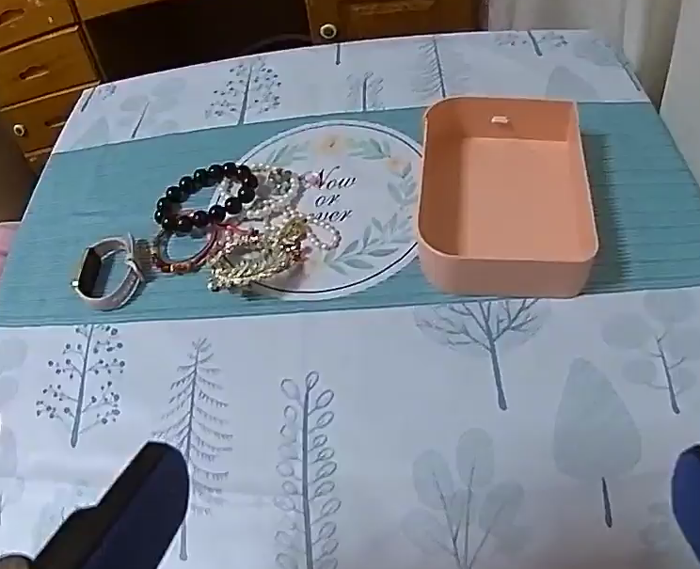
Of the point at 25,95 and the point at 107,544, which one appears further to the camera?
the point at 25,95

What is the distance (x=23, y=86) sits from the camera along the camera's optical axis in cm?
115.7

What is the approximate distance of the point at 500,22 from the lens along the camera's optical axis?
36.81 inches

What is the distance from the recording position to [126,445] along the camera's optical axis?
38.3cm

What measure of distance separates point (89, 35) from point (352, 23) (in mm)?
576

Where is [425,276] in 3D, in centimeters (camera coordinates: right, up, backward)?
(5.6, 0.6, -42.6)

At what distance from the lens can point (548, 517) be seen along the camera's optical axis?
12.36 inches

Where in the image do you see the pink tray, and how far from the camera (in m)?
(509,207), 0.452 m

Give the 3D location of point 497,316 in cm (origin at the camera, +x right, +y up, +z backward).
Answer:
(10.4, -2.3, -40.0)

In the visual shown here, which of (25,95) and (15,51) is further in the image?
(25,95)

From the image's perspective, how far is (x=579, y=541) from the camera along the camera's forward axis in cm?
30.2

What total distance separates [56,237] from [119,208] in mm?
73

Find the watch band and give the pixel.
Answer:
(106, 275)

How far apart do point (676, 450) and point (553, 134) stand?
299 millimetres

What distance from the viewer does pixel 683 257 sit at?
402mm

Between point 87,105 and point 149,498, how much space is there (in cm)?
67.1

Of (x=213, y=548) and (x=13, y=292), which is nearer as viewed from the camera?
(x=213, y=548)

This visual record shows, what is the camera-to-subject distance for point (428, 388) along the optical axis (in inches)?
14.82

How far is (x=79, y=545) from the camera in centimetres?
8.0
